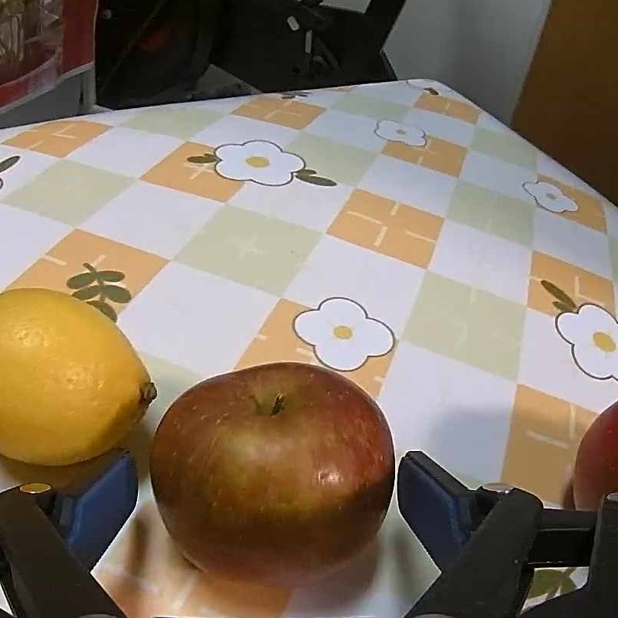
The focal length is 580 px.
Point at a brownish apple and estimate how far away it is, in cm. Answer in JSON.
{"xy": [273, 471], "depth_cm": 12.5}
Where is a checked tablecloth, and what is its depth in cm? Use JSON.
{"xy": [246, 252], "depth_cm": 27.6}
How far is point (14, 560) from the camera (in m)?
0.075
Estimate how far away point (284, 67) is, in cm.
109.7
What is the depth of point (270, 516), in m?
0.123
